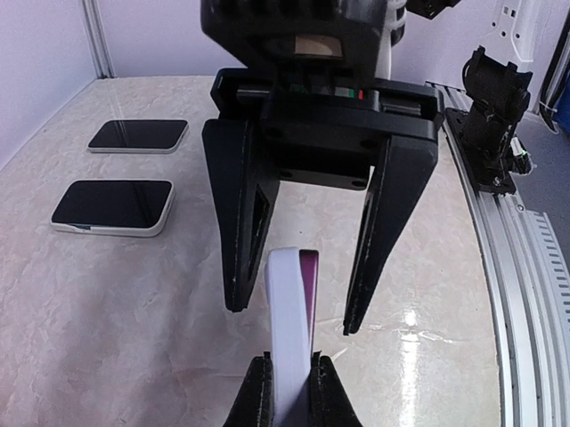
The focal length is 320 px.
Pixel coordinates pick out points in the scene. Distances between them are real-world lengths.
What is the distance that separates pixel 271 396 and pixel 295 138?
0.313 feet

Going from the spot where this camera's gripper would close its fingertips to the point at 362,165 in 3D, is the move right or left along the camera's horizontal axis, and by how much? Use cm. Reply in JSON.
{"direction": "right", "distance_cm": 3.5}

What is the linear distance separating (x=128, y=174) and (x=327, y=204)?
247 millimetres

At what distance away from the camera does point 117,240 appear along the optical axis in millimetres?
294

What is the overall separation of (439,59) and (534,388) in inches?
22.82

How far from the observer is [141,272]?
0.271 m

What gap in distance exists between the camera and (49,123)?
46.4cm

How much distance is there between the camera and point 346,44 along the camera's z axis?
0.209 ft

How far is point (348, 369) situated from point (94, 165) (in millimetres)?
397

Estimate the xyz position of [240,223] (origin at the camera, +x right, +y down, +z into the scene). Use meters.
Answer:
(-0.017, 0.004, 0.119)

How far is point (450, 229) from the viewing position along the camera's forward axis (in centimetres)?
30.9

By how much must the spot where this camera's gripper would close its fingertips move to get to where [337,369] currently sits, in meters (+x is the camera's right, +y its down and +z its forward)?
(0.038, 0.068, 0.124)

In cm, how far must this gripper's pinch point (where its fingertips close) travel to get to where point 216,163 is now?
8.2

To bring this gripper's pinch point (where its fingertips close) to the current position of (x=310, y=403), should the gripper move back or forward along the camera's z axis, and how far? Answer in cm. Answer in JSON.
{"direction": "back", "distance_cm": 1.9}

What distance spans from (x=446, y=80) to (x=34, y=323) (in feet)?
2.520

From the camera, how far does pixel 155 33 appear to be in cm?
56.3

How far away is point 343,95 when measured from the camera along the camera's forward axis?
113 mm

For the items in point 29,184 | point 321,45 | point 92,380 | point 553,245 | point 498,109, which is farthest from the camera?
point 29,184

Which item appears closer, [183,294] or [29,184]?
[183,294]

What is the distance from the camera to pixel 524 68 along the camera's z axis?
276 mm

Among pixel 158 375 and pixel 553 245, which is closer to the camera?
pixel 158 375

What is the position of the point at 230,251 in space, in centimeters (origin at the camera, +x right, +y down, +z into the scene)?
(-2.1, 1.4, 11.9)

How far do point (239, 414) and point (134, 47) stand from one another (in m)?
0.759

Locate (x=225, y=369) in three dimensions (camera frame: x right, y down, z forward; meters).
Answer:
(-0.046, 0.118, 0.217)

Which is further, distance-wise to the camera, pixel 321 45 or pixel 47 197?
pixel 47 197

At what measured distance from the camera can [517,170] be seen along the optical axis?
37.8 centimetres

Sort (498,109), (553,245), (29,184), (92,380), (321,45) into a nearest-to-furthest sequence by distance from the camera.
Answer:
1. (321,45)
2. (92,380)
3. (553,245)
4. (498,109)
5. (29,184)
